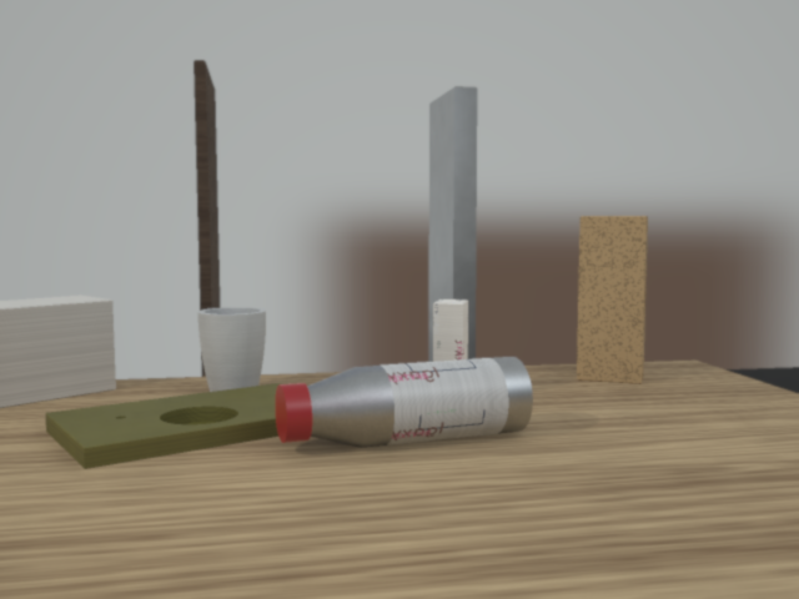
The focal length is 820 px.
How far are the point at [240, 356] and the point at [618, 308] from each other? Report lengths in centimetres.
About 27.5 centimeters

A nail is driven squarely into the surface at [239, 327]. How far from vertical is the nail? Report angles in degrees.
About 88°

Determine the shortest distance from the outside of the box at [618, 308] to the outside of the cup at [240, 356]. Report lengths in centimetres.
About 23.0 centimeters

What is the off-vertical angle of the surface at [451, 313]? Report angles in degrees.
About 0°

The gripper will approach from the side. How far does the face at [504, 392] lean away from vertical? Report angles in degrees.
About 17°

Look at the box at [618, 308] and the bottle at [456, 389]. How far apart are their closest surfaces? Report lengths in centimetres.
About 14.6 centimeters

